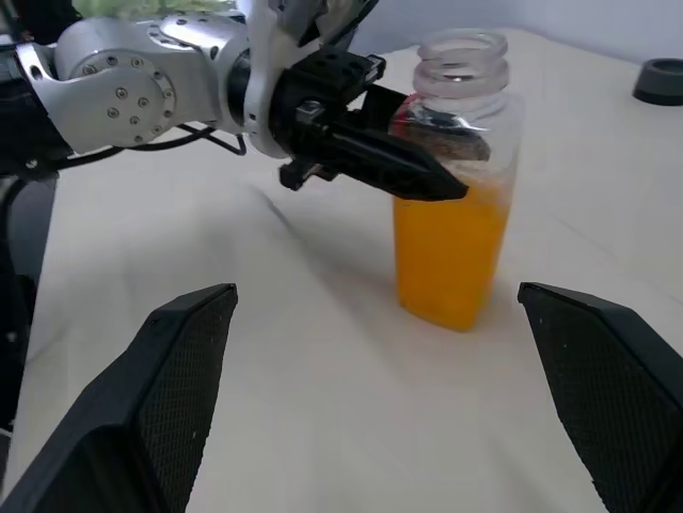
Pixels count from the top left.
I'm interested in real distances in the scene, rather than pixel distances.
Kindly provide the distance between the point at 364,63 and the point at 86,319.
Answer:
10.1 inches.
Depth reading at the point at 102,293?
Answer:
12.5 inches.
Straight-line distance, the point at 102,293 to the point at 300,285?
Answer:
6.0 inches.
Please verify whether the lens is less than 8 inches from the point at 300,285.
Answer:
No.
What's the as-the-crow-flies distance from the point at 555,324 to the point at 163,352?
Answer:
3.1 inches.
